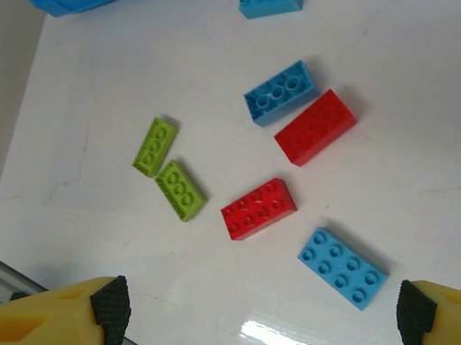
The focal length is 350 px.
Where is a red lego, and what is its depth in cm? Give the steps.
Position in the image: (327, 119)
Opposite edges: (286, 153), (343, 105)
Span in pixels = sqrt((343 - 286)^2 + (153 - 105)^2) = 75 px
True span ≈ 6.2 cm
Depth = focal length * true span / span in pixels = 350 * 6.2 / 75 = 28.9 cm
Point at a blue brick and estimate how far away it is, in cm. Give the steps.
Position in the image: (338, 265)
Opposite edges: (308, 243), (375, 293)
Span in pixels = sqrt((375 - 308)^2 + (293 - 243)^2) = 84 px
True span ≈ 6.2 cm
Depth = focal length * true span / span in pixels = 350 * 6.2 / 84 = 25.8 cm
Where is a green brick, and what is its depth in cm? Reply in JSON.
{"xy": [185, 197], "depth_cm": 36.6}
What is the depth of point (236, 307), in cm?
32.7
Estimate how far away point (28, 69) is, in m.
0.655
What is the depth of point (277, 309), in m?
0.307
